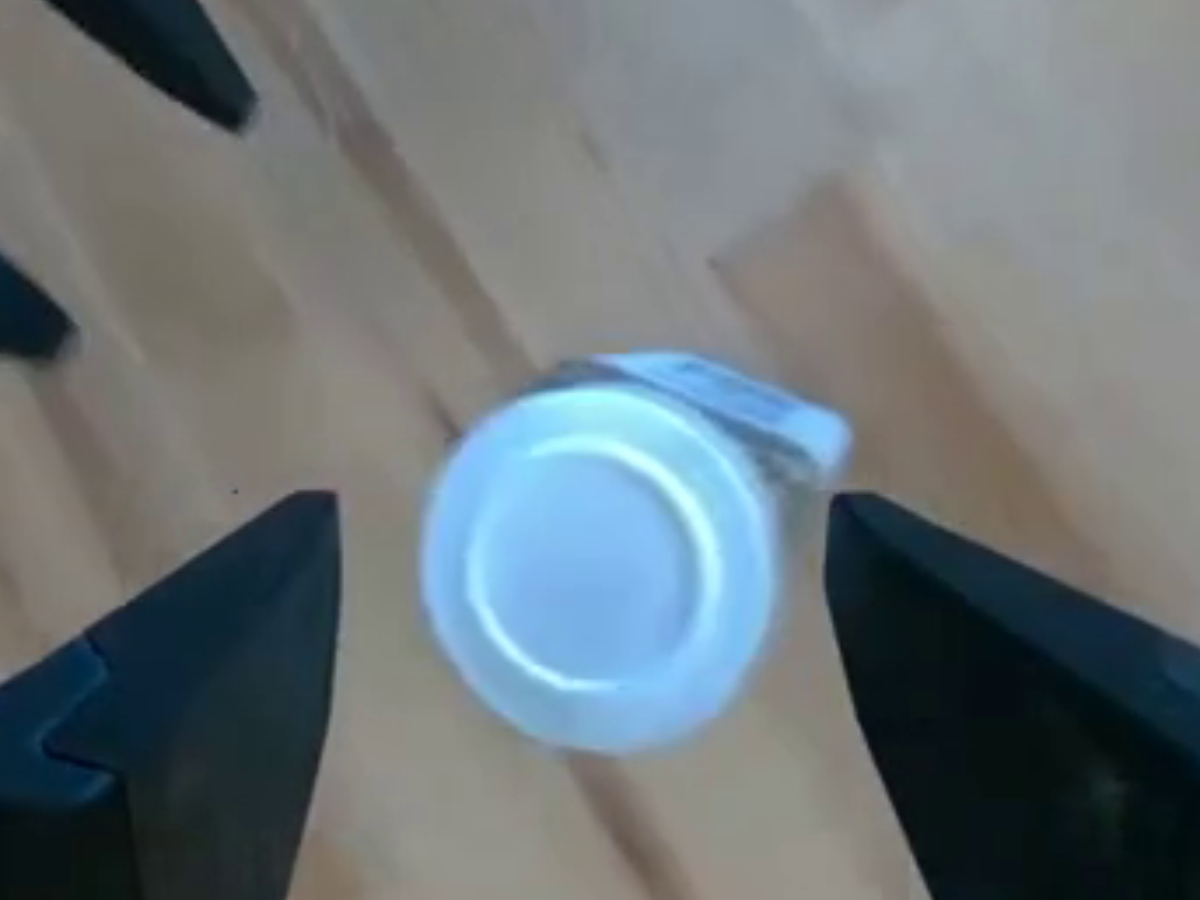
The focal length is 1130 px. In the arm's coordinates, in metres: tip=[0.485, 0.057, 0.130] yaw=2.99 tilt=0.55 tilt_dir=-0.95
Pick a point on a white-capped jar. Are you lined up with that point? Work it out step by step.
White-capped jar: pixel (627, 492)
Spot straight below the gripper: (664, 504)
Gap right in the image ≈ -0.004 m
Gap up in the image ≈ 0.001 m
Image right, in the arm's axes = (cos(yaw), sin(yaw)) = (cos(2.99), sin(2.99)) = (-0.989, 0.151)
Image up, in the arm's axes = (-sin(yaw), cos(yaw)) = (-0.151, -0.989)
Move = gap right * image right + gap up * image up = -0.004 * (-0.989, 0.151) + 0.001 * (-0.151, -0.989) = (0.004, -0.002) m
Target = tip + move = (0.485, 0.057) + (0.004, -0.002) = (0.489, 0.055) m
Length of the move = sqrt(0.004^2 + (-0.002)^2) = 0.004 m
Lined up (within 0.02 m)? 0.004 < 0.02, so yes
